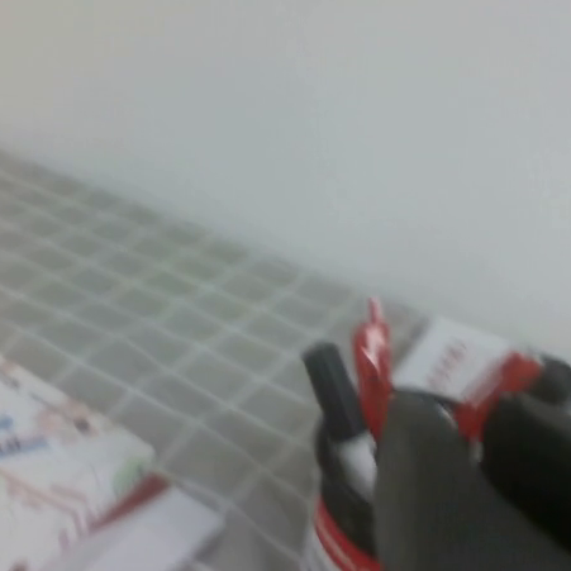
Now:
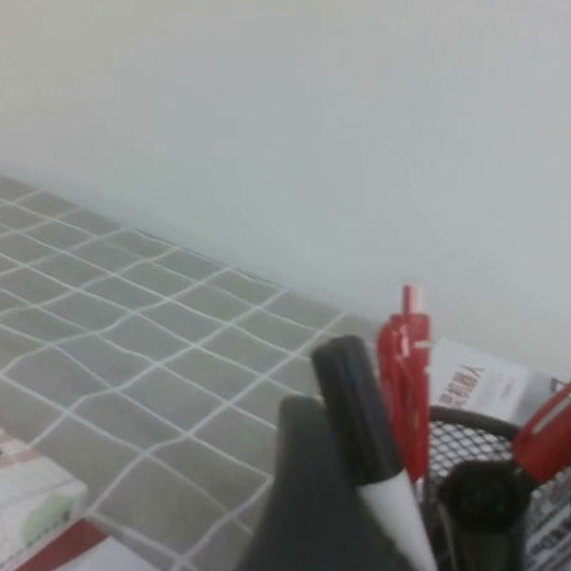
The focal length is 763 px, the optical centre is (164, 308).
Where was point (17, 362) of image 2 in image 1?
[91, 350]
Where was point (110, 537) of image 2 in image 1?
[173, 486]
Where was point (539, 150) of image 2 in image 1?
[517, 160]
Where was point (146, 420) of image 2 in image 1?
[195, 395]
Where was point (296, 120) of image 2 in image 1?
[313, 131]
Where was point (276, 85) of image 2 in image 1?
[295, 101]
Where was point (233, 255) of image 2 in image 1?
[262, 242]
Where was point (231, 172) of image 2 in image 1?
[258, 173]
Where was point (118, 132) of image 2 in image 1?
[159, 137]
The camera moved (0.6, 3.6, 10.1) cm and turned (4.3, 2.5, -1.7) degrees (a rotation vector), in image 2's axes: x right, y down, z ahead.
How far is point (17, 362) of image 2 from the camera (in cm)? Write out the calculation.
Same point in image 1: (91, 350)
Lens distortion: small
Without the rotation = (91, 350) rotated by (-4.3, -2.5, 1.7) degrees = (55, 405)
Shift in y = 405 - 362 = 43 px
Pixels from centre = 405 - 308 = 97 px
Depth = (focal length · move down - pixels from centre · move ahead) / shift = (763 · 3.6 - 97 · 10.1) / 43 = (2746.8 - 979.7) / 43 = 1767.1 / 43 = 41.1 cm
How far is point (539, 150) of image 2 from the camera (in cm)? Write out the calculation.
Same point in image 1: (517, 160)
Lens distortion: small
Without the rotation = (517, 160) rotated by (-4.3, -2.5, 1.7) degrees = (477, 231)
Shift in y = 231 - 150 = 81 px
Pixels from centre = 231 - 308 = -77 px
Depth = (focal length · move down - pixels from centre · move ahead) / shift = (763 · 3.6 - (-77) · 10.1) / 81 = (2746.8 - (-777.7)) / 81 = 3524.5 / 81 = 43.5 cm
